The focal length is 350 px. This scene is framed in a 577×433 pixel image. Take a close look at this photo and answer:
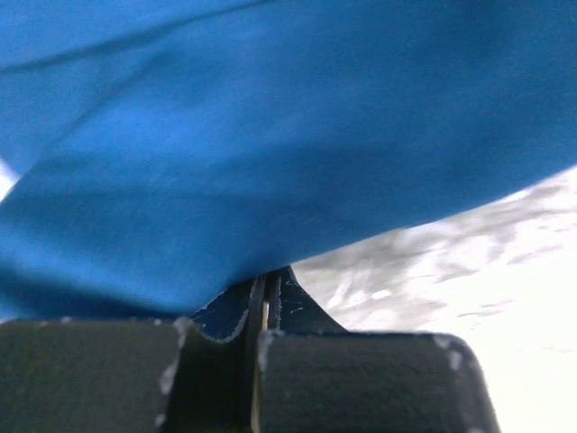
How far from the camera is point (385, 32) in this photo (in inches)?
4.29

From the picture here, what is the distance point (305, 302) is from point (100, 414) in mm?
66

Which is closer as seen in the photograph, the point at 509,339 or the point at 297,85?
the point at 297,85

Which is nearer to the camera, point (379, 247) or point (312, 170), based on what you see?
point (312, 170)

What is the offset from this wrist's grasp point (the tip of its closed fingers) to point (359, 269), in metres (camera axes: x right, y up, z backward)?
(0.038, -0.005, -0.007)

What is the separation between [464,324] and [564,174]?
0.262 feet

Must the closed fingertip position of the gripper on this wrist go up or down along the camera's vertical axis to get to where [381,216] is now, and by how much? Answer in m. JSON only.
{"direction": "up", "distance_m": 0.018}

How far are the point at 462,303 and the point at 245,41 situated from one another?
5.69 inches

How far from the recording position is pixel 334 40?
0.111 meters

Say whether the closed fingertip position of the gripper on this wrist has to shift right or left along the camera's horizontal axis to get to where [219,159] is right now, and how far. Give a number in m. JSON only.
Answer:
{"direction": "left", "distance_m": 0.019}

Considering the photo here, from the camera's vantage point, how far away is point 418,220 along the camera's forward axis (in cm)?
13.8

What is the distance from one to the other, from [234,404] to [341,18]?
0.108 metres

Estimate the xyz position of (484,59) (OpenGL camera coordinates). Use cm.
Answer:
(6.2, 5.0, -11.0)

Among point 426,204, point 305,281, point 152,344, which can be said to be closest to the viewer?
point 152,344

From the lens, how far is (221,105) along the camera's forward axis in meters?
0.121

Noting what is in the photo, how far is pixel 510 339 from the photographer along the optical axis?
6.83 inches

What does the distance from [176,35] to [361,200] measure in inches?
3.38

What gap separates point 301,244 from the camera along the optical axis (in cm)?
14.1

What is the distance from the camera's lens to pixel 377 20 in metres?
0.107

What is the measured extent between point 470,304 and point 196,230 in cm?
12.9

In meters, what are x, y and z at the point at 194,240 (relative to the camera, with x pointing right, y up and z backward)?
(-0.037, -0.009, -0.139)

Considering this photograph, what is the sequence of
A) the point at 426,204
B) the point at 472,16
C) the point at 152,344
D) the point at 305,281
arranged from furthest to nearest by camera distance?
1. the point at 305,281
2. the point at 426,204
3. the point at 472,16
4. the point at 152,344

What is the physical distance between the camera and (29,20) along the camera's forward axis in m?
0.114

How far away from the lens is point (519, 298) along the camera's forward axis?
0.528 feet

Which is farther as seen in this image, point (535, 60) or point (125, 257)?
point (125, 257)

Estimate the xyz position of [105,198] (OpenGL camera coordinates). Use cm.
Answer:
(-7.2, 0.8, -13.9)

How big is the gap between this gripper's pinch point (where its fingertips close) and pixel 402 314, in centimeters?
7.0
